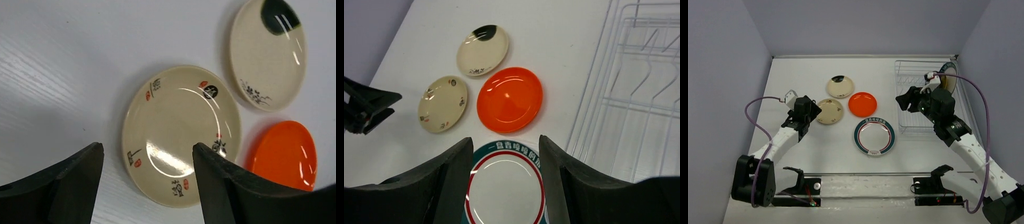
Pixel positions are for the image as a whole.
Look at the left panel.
Is the cream plate at (181, 135) right of the gripper or left of it? Tell me briefly. Right, as far as I can tell.
remaining fingertip advance to the black-patch plate at (268, 52) in cm? No need to be exact. Tell me briefly. Roughly 18 cm ahead of the tips.
Should you shift left or right to be lined up with the black-patch plate at (268, 52)? Tell me briefly. Right, no doubt.
how much further forward from the gripper tips to the orange-red plate at (286, 154)
Measure in cm. No need to be exact. Tell me briefly. 9 cm along the approach axis.
Is the orange-red plate at (286, 154) positioned to the left or right of the gripper in this frame? Tell me briefly. Right, that's it.
How far ahead along the tool axis is the cream plate at (181, 135) from the TCP in cm? No need to be exact. Tell me briefly. Roughly 6 cm.
